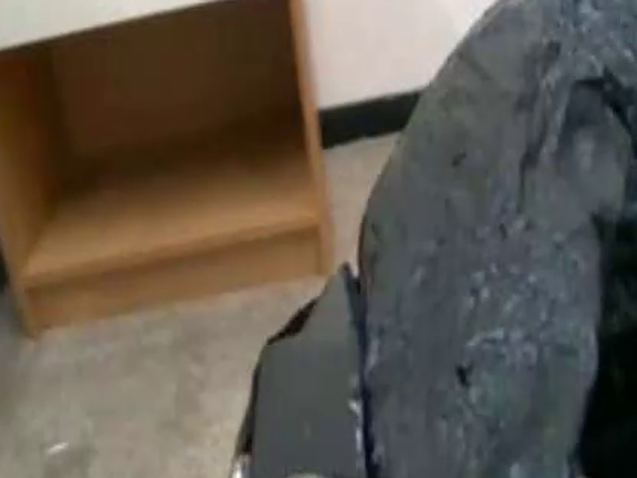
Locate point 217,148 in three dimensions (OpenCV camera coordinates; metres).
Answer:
(-0.149, -0.098, 1.112)

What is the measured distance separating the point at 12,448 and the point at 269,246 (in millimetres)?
346

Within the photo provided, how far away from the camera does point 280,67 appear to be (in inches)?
45.36

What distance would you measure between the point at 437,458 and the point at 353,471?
0.011m

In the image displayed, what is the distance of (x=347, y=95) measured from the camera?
1206 millimetres

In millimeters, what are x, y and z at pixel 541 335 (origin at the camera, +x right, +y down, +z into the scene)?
(31, 10, 103)

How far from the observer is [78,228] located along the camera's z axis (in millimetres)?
991

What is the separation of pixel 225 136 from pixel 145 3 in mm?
333

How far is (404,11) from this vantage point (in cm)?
117.0

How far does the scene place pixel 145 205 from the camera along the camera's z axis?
39.99 inches

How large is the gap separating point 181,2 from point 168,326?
28.8cm

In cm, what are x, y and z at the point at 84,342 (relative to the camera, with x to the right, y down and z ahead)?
(-28.7, 9.6, 90.7)

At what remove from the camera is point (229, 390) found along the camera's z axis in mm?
806

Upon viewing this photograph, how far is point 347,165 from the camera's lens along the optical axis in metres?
1.167

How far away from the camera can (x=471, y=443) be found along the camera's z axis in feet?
0.320

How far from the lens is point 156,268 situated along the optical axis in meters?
0.933
